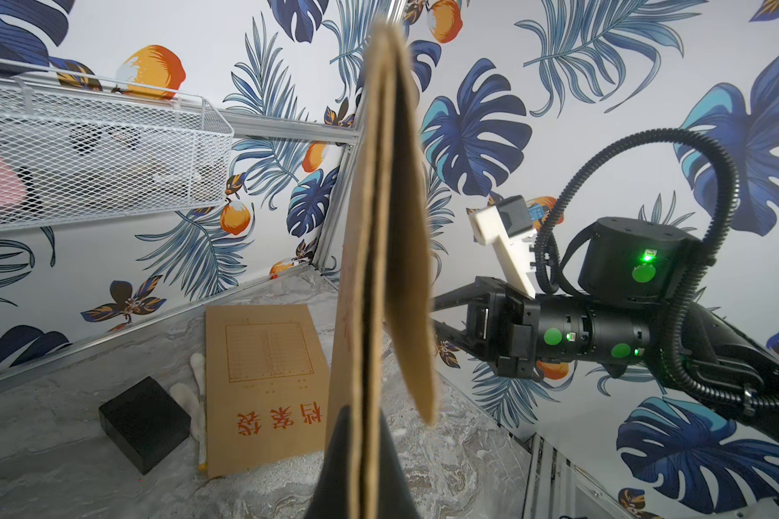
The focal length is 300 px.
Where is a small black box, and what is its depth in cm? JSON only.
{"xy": [144, 420], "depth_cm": 42.6}
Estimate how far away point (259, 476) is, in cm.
45.6
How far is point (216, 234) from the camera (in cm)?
63.5
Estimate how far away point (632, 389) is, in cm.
59.8
